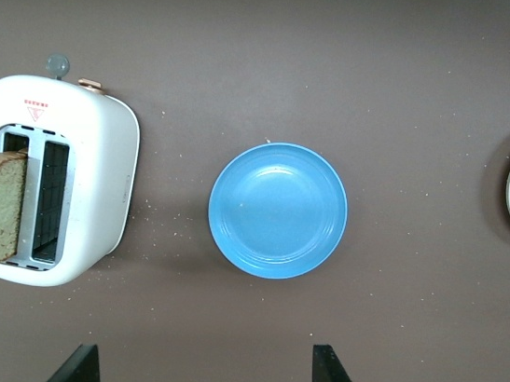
How broad is the blue plate?
Answer: 19.7 cm
Give me the range from the camera to the toaster.
Answer: 36.1 cm
what is distance of the blue plate to the camera
Answer: 53.4 cm
